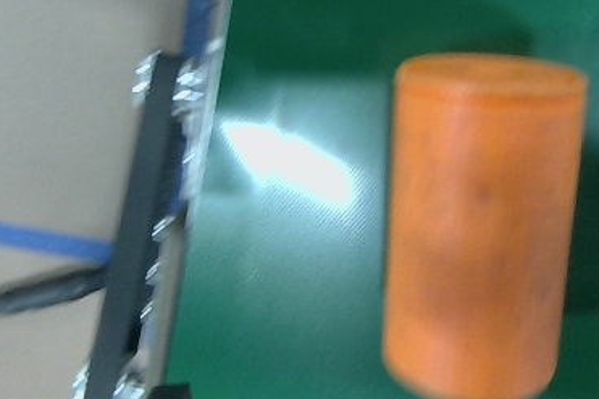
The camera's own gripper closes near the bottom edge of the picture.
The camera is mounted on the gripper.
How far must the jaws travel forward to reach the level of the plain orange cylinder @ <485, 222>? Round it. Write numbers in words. one inch
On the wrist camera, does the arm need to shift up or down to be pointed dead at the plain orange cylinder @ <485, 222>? up
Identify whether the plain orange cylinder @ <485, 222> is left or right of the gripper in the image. right
